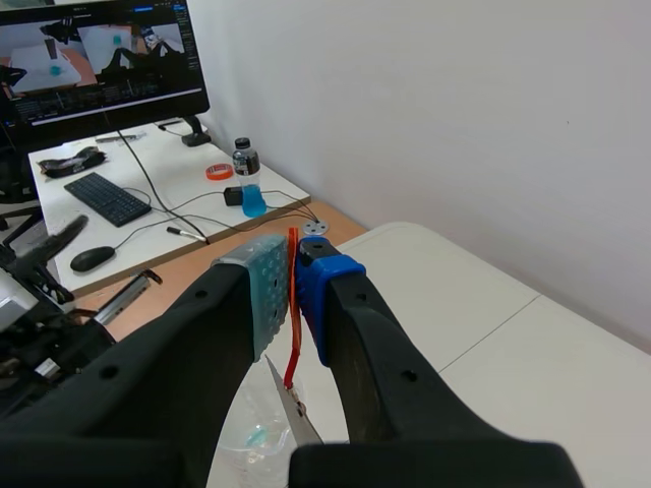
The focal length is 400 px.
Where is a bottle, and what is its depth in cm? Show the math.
Pixel: (245, 157)
Opposite edges: (242, 137), (254, 217)
Apparent size = sqrt((254 - 242)**2 + (217 - 137)**2) = 81 px
Real size ~ 23.3 cm
Depth = focal length * real size / apparent size = 400 * 23.3 / 81 = 115.1 cm
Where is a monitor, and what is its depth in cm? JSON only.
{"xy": [94, 68], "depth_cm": 121.1}
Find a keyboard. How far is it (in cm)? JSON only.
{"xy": [105, 197], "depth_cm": 128.1}
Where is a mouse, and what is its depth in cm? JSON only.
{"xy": [92, 258], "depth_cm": 100.2}
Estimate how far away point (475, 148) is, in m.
0.709
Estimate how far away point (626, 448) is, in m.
0.384
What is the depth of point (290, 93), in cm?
112.3
